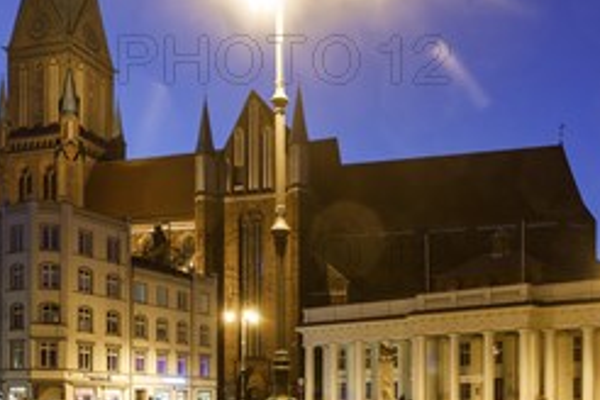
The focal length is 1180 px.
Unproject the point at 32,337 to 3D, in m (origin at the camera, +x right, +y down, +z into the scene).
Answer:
(-16.09, 8.26, 72.64)

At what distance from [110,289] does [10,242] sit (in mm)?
7539

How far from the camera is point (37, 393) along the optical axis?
72.5m

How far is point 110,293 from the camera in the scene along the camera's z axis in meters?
78.8

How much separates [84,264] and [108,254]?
9.45ft

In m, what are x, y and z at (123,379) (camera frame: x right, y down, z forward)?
(-11.61, 11.76, 79.16)

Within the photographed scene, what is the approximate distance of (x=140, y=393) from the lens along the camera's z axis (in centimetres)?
8140

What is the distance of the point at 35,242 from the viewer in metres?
74.0

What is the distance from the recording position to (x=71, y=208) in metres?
75.6

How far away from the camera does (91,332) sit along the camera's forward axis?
7589cm

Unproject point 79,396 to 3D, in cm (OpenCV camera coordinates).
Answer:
(-1359, 1207, 7439)

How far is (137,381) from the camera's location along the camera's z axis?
8104 centimetres

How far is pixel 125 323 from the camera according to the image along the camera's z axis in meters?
80.4

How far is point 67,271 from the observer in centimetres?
7426
